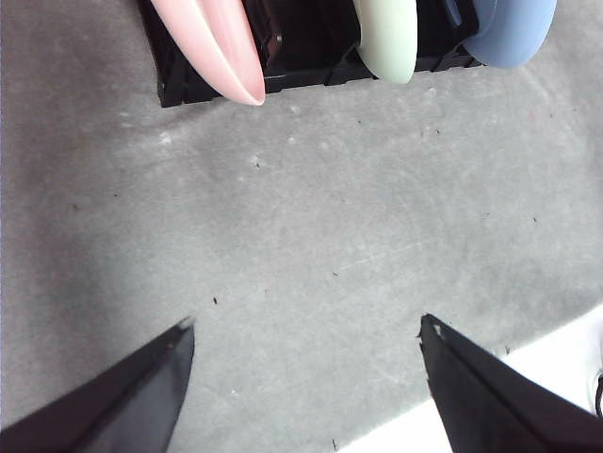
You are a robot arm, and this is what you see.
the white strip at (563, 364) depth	0.492 m
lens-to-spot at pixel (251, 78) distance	0.295 m
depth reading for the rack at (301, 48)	0.402 m
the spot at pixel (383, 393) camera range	0.392 m
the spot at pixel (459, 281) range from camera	0.448 m
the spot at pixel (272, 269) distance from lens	0.368 m
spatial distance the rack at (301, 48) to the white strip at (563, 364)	0.450 m
